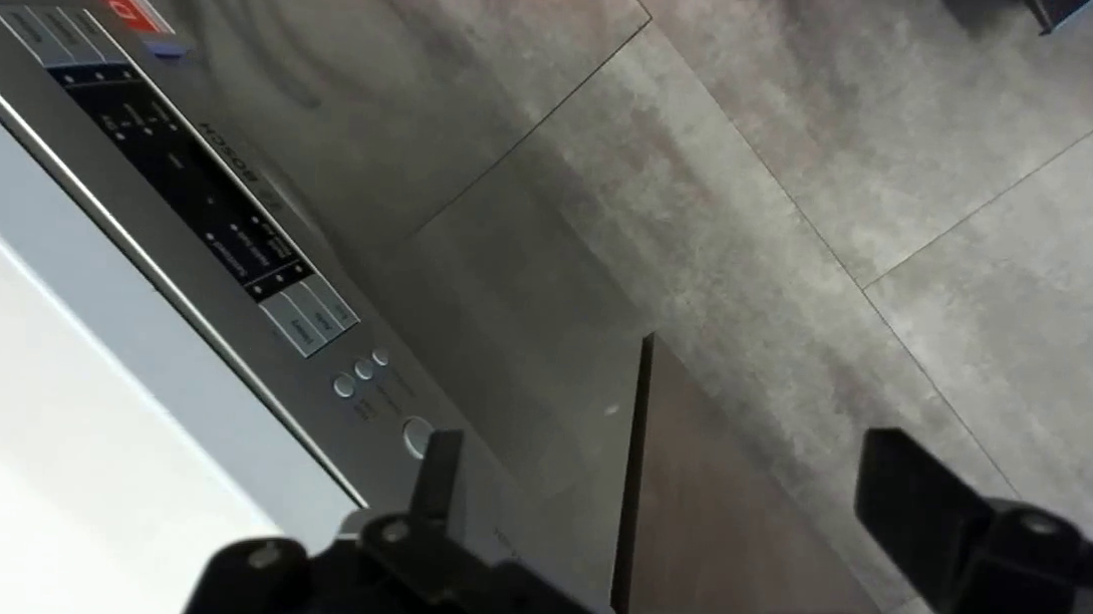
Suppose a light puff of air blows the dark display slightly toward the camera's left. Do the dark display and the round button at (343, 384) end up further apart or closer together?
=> further apart
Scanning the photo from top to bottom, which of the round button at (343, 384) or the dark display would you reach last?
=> the round button
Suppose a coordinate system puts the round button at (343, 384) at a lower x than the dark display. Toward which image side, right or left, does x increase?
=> left
